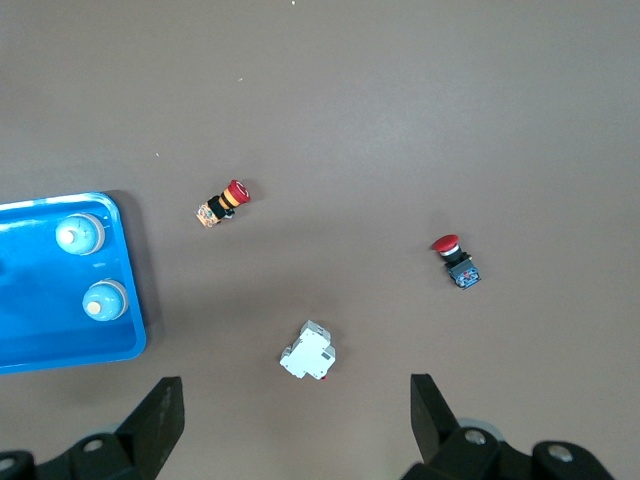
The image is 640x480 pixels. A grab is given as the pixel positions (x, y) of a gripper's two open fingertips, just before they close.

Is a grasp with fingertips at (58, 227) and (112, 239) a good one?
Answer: Yes

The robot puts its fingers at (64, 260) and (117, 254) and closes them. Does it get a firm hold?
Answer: No

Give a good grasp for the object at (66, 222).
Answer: [[76, 258], [93, 208]]

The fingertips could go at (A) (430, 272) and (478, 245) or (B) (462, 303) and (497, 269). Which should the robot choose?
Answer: A

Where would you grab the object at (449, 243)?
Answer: [[438, 269], [472, 250]]

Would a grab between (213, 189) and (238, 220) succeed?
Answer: Yes

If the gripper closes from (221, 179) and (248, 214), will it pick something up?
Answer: Yes

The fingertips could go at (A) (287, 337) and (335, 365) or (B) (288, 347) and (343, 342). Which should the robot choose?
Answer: A

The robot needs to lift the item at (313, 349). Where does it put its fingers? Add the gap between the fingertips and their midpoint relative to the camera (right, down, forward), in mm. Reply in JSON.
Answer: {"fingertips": [[290, 334], [334, 365]], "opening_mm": 87, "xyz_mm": [-16, 172, 613]}

